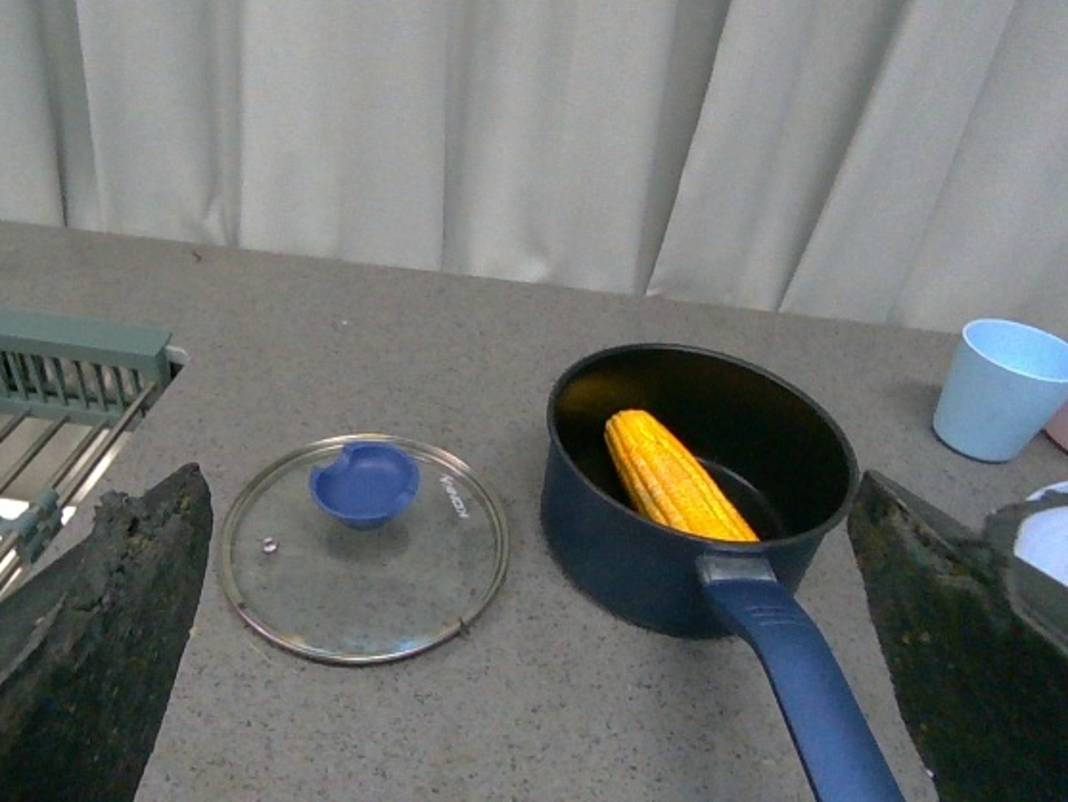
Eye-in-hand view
**Question:** For grasp planning: is the width of the lid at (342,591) more than 10 inches? (Y/N)
**Answer:** N

**Question:** The lid doesn't move. Which direction in the frame, up or down, does the pot at (771,448) have to travel to reach it?
**Answer:** down

**Question:** Along the horizontal axis of the image, is the pot at (771,448) left or right of the lid?
**Answer:** right

**Question:** which direction does the lid need to be dragged to reach the corn, right or left?
**Answer:** right

